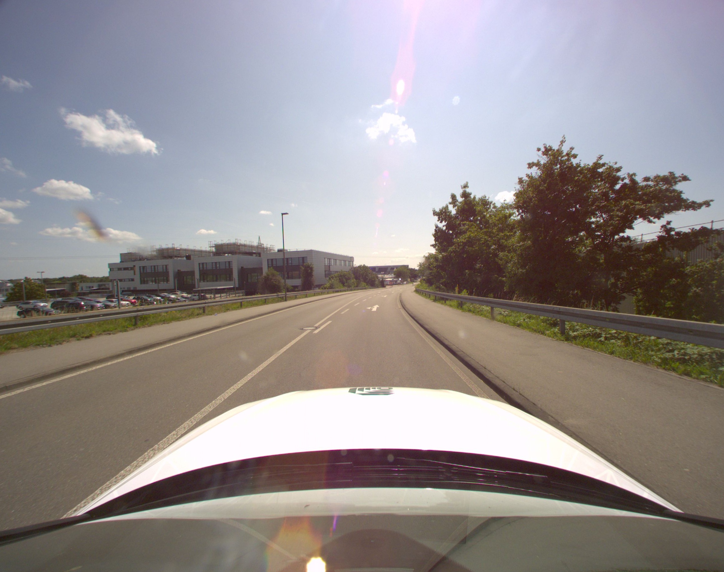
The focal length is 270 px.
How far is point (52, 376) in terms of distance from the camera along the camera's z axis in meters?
4.61

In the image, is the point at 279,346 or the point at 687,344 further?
the point at 279,346

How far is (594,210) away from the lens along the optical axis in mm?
9096

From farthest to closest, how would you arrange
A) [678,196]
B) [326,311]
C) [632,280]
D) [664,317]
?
[326,311] → [632,280] → [678,196] → [664,317]

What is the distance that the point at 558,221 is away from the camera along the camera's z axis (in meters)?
10.2

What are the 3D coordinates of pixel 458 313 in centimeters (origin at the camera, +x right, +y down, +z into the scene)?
(405, 129, 1203)

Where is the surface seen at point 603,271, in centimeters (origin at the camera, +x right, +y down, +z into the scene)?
(946, -52, 1083)

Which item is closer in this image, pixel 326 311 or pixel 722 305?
pixel 722 305

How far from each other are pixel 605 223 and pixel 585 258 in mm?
4067

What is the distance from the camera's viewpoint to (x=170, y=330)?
8968 mm

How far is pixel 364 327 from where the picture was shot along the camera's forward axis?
963cm

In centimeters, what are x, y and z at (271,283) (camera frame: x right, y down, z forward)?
(-1115, -16, 3143)

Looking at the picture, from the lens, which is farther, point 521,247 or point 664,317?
point 521,247

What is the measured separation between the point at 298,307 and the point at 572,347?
16703 millimetres

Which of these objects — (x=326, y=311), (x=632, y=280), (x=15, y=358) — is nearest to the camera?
(x=15, y=358)

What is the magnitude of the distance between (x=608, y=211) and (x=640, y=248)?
2.59m

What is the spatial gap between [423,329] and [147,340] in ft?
26.3

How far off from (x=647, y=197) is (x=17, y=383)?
15.1m

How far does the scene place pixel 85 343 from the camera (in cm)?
706

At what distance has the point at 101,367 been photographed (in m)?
5.15

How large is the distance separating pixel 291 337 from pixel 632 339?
798cm

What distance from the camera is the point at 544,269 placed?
11139mm

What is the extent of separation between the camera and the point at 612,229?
385 inches
